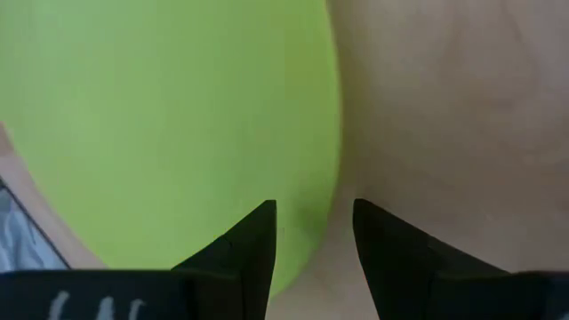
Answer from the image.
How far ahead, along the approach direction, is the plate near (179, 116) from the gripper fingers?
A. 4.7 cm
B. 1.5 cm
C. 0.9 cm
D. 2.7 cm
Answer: A. 4.7 cm
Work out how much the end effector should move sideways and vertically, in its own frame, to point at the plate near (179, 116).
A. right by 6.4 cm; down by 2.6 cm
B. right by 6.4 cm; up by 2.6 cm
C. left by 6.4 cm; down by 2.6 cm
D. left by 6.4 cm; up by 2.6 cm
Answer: D. left by 6.4 cm; up by 2.6 cm
